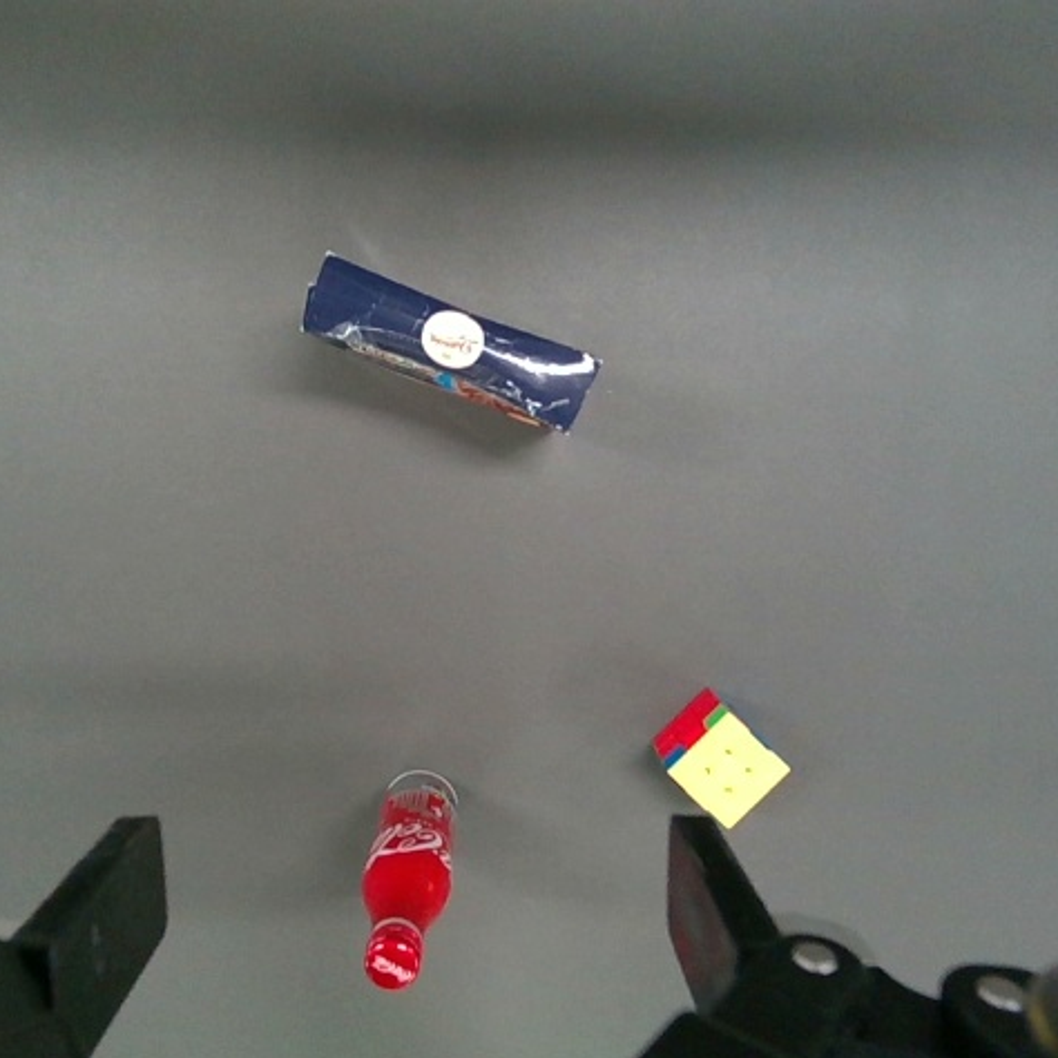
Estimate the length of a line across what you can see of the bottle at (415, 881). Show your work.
Physical size ≈ 5.2 cm
Edges: (364, 869), (449, 890)
Size in the image = √((449 − 364)² + (890 − 869)²) = 88 px
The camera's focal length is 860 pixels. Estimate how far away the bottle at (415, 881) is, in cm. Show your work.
Distance = focal length × physical size ÷ size in the image = 860 × 5.2 ÷ 88 = 50.8 cm
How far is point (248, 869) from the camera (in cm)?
61.7
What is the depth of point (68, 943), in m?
0.107
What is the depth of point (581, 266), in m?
0.567
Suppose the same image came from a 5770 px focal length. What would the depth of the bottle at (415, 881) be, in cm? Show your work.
Distance = focal length × physical size ÷ size in the image = 5770 × 5.2 ÷ 88 = 341.0 cm
